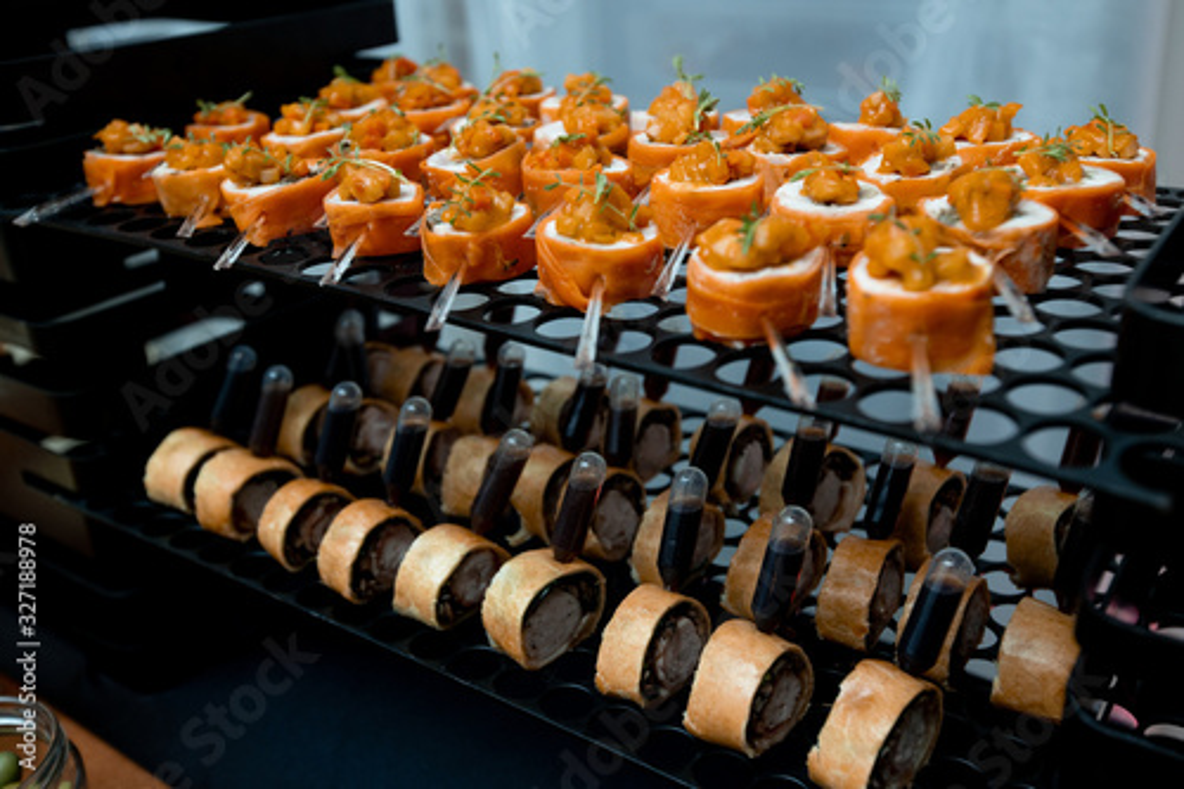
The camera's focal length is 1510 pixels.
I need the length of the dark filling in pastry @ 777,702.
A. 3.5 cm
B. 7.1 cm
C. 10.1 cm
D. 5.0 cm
A
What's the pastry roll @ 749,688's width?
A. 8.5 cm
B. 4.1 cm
B
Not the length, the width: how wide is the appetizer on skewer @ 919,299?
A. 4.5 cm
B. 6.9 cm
A
